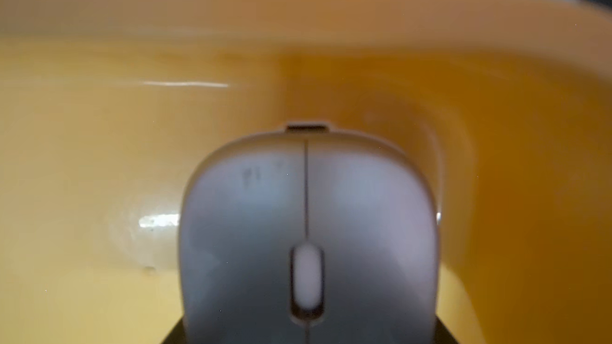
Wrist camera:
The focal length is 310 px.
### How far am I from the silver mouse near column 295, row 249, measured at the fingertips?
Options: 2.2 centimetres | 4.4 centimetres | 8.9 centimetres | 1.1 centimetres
4.4 centimetres

